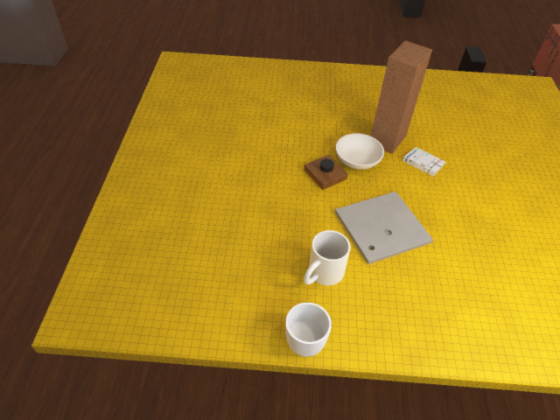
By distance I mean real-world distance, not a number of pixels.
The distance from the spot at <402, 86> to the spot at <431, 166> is 20.8 cm.
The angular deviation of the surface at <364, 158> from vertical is 89 degrees.
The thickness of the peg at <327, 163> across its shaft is 3.1 cm.
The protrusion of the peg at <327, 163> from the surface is 1.3 cm.
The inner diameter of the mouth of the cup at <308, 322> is 6.8 cm.
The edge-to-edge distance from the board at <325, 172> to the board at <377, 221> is 6.8 cm.
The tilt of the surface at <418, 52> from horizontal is 0 degrees.
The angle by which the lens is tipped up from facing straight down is 41 degrees.
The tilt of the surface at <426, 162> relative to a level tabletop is 11 degrees.
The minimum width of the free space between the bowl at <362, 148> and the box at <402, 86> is 1.0 cm.
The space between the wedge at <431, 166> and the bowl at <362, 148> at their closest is 5.5 cm.
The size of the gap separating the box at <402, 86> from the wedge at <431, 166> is 3.1 cm.
